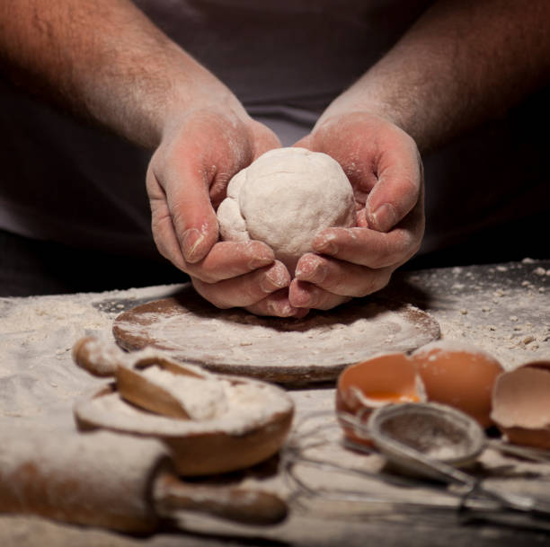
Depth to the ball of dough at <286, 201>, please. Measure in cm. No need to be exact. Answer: Roughly 78 centimeters
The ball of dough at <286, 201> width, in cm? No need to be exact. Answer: Roughly 9 centimeters
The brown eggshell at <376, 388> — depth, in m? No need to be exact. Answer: Roughly 0.60 meters
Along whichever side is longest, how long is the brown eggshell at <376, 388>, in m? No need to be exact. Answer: Roughly 0.05 meters
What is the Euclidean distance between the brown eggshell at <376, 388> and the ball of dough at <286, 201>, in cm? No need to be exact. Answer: Roughly 21 centimeters
